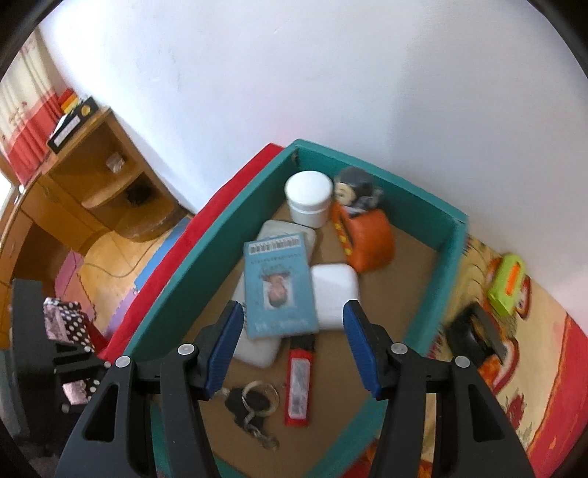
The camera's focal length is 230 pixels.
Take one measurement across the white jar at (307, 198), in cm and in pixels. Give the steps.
Real span ~ 5.7 cm
Opposite edges: (306, 226), (310, 170)
Apparent span = sqrt((310 - 306)**2 + (226 - 170)**2) = 56 px
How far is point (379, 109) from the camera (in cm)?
16.2
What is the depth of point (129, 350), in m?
0.146
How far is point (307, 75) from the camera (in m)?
0.170
